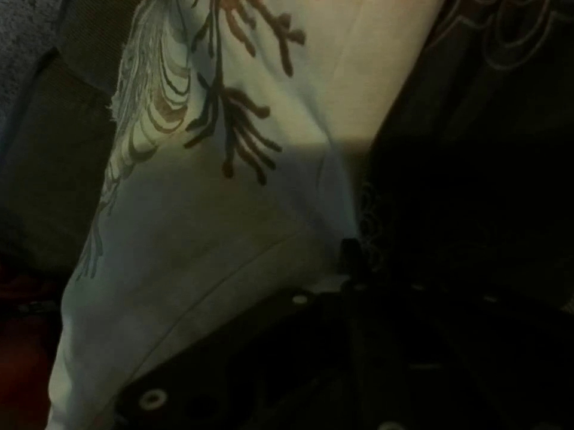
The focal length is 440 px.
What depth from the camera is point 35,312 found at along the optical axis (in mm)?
1039

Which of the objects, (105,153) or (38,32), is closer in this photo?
(105,153)

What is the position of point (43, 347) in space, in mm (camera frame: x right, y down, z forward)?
(-566, 310, 1021)

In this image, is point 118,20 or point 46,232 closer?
point 118,20

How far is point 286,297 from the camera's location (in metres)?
0.12

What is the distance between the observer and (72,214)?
94.3 centimetres

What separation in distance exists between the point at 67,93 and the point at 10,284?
19.38 inches

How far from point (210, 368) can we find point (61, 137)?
0.88m

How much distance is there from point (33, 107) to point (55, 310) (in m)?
0.49

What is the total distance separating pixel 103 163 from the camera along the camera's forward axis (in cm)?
87.8

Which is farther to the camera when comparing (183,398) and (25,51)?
(25,51)

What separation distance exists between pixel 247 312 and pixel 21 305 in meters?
1.11

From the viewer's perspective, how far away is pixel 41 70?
2.573ft

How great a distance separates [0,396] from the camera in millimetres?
1007

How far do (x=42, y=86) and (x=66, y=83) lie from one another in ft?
0.15

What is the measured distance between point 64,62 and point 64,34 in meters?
0.05

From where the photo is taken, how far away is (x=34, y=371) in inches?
39.76

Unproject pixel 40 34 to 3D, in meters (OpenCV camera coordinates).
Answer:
(-0.640, -0.471, 1.150)

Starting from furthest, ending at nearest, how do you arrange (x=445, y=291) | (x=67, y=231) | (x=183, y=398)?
1. (x=67, y=231)
2. (x=445, y=291)
3. (x=183, y=398)

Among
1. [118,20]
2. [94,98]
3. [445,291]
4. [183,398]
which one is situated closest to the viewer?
[183,398]

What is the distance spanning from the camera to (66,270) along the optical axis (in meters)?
1.03

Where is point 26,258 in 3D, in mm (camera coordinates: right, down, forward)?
(-598, 100, 1011)

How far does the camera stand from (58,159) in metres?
0.87
